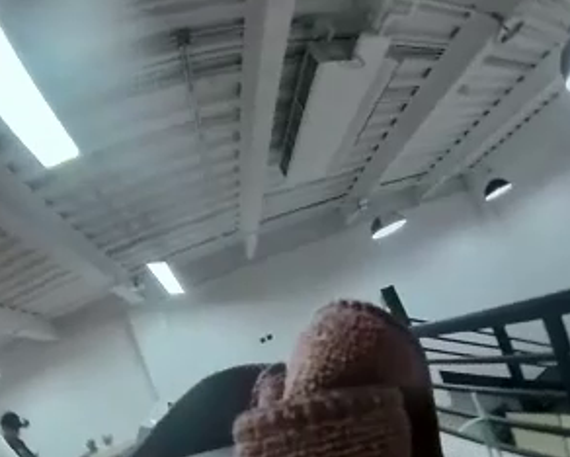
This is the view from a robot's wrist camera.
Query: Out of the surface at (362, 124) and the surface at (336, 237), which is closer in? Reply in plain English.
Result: Weighing the surface at (362, 124) against the surface at (336, 237) for camera distance, the nearer is the surface at (362, 124).
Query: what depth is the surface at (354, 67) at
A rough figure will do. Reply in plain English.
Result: Looking through the camera, the surface at (354, 67) is about 1.9 meters away.
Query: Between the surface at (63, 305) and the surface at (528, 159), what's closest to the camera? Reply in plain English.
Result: From the camera's viewpoint, the closer of the surface at (63, 305) and the surface at (528, 159) is the surface at (63, 305).
